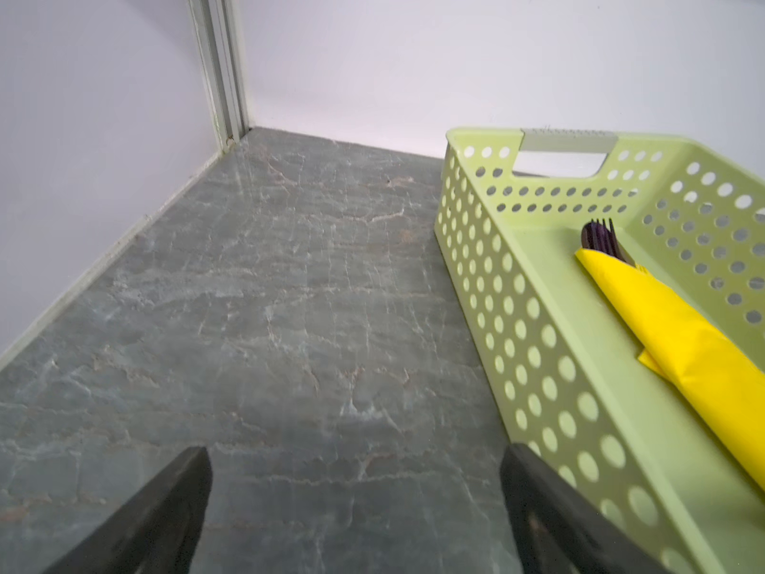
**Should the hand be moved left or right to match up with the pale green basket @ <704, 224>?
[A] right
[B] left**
[A] right

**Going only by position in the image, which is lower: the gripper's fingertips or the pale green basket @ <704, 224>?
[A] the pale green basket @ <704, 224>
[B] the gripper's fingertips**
[B] the gripper's fingertips

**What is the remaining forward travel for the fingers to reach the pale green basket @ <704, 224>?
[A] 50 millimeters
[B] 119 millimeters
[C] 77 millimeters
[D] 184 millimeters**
[D] 184 millimeters

